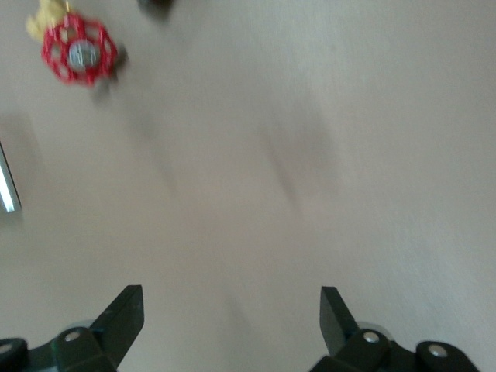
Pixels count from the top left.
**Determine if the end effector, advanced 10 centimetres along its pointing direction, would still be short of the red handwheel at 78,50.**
No

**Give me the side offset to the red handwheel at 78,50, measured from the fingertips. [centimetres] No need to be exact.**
11 centimetres to the left to line up with the red handwheel at 78,50.

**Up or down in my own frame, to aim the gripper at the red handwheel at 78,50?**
For pointing at the red handwheel at 78,50, the required vertical shift in the gripper frame is up.

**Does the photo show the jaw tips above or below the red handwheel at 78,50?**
In the photo, the jaw tips are below the red handwheel at 78,50.

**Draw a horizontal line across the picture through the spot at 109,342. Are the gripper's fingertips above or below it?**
In the picture, the gripper's fingertips are above the spot at 109,342.

